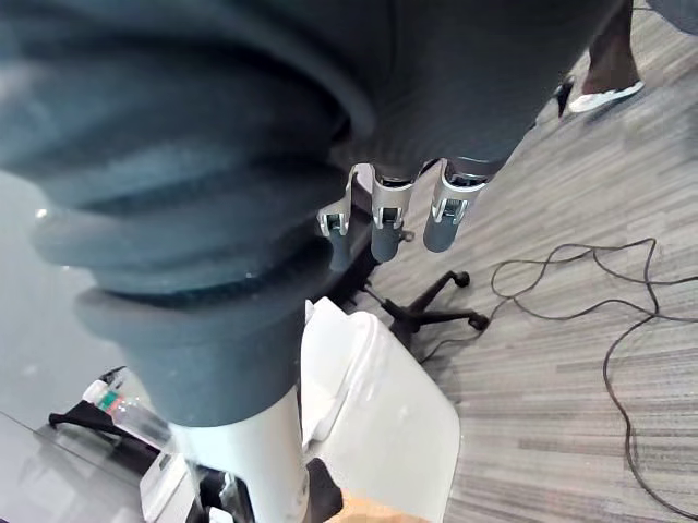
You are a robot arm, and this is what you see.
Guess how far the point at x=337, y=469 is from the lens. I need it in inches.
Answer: 25.6 in
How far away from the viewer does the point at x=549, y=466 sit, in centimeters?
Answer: 65.0 cm
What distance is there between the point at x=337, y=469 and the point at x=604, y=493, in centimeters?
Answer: 46.7 cm
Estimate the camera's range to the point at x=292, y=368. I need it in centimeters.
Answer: 7.5 cm
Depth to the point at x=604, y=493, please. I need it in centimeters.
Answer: 55.7 cm
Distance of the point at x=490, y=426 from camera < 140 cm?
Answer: yes
